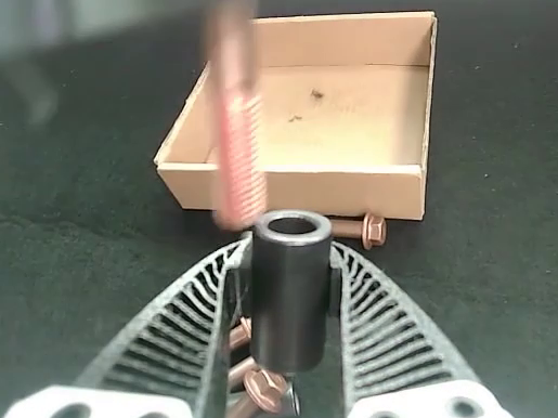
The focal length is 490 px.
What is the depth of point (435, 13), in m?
0.441
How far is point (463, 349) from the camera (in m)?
0.239
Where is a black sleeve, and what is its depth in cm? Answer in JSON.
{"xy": [290, 301], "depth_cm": 11.6}
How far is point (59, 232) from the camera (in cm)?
35.0
